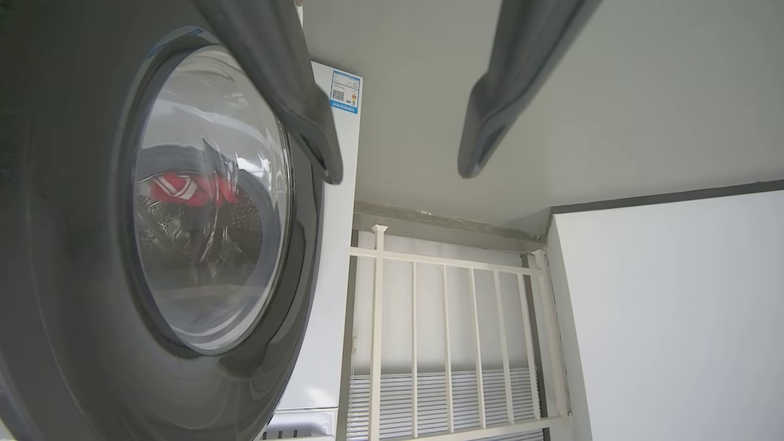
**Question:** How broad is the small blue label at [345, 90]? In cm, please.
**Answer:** 6.5

